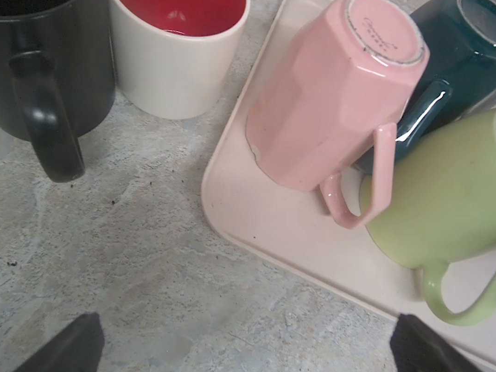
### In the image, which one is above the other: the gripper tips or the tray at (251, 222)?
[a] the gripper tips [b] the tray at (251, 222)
[b] the tray at (251, 222)

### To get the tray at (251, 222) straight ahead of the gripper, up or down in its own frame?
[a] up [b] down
[b] down

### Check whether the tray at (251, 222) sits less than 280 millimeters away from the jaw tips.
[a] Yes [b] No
[a] Yes

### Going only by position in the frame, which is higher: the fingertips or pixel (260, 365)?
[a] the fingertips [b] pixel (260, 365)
[a] the fingertips

